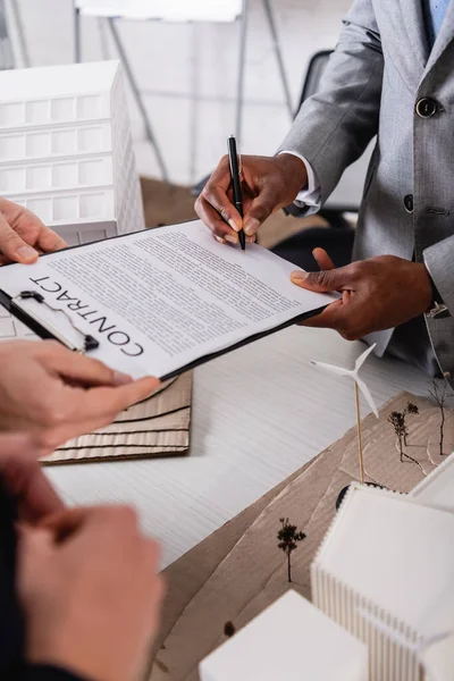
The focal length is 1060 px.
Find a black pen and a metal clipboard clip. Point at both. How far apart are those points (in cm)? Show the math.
Black pen: pixel (236, 184), depth ≈ 133.7 cm
Metal clipboard clip: pixel (51, 329), depth ≈ 106.8 cm
Difference in the image plane ≈ 26.6 cm
Depth difference = 133.7 − 106.8 = 26.9 cm
Total distance = √(difference in the image plane² + depth difference²) = √(26.6² + 26.9²) = 37.8 cm
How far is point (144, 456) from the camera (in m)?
1.241
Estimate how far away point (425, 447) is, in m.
1.208
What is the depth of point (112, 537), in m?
0.801
